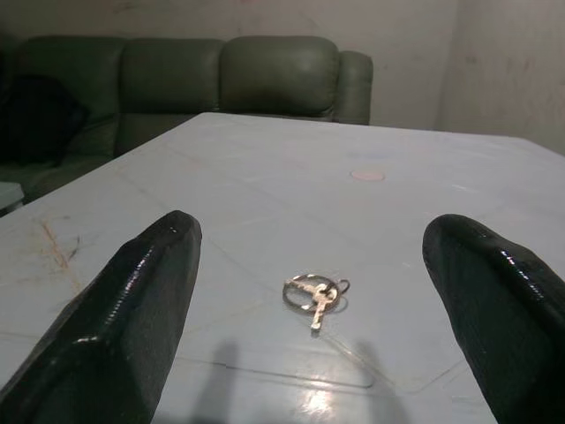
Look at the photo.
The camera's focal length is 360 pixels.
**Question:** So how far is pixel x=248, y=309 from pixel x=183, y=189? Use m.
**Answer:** 0.241

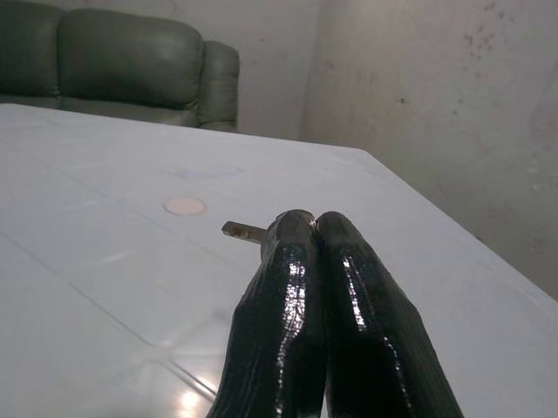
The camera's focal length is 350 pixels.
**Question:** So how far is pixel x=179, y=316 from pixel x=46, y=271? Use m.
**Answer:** 0.119

